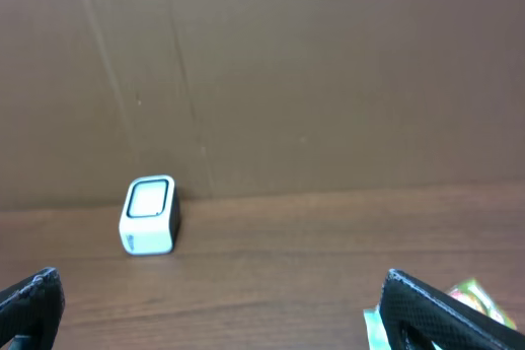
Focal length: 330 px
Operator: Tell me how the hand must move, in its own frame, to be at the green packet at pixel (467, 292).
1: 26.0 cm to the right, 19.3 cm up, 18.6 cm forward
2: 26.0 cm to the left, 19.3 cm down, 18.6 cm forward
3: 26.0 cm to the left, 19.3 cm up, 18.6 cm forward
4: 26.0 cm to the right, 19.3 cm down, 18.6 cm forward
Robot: 4: 26.0 cm to the right, 19.3 cm down, 18.6 cm forward
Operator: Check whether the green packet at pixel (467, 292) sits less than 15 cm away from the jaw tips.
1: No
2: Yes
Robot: 1: No
